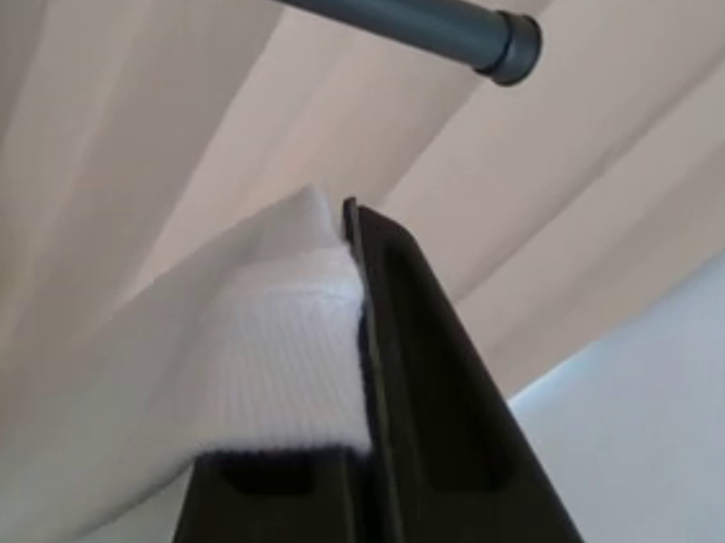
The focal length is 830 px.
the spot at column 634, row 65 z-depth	70.8 cm
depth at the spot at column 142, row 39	57.4 cm
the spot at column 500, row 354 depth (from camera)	110.3 cm
